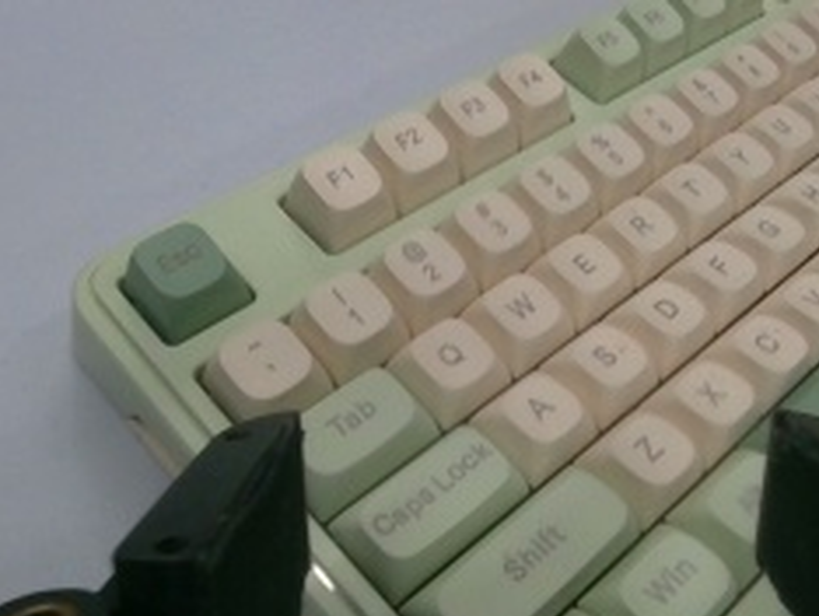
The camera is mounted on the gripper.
Is the green Esc key on the right-hand or left-hand side of the keyboard at pixel [750, 208] in this picture?
left
Is the width of the green Esc key under 3cm? True or false?
true
